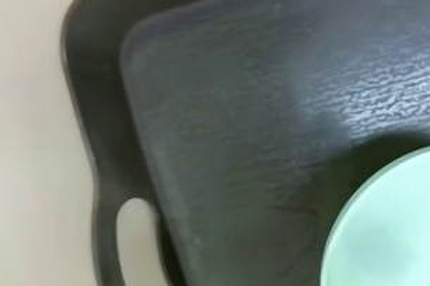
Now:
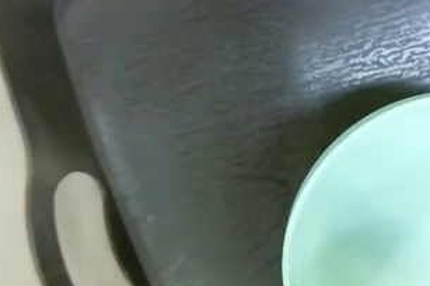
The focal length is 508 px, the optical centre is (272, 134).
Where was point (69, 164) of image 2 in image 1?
[129, 191]
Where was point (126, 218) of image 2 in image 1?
[176, 240]
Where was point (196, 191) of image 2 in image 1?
[240, 218]
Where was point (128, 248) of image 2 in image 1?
[175, 267]
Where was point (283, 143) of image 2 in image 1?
[316, 180]
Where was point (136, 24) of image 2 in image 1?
[195, 73]
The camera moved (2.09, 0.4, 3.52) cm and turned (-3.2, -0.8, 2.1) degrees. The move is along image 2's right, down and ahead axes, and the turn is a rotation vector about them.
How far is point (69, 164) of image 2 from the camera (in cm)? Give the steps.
Same point in image 1: (129, 191)
Lens distortion: too large to triangulate
Depth ≈ 20.6 cm
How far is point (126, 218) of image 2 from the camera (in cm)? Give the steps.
Same point in image 1: (176, 240)
Lens distortion: too large to triangulate
Depth ≈ 21.1 cm
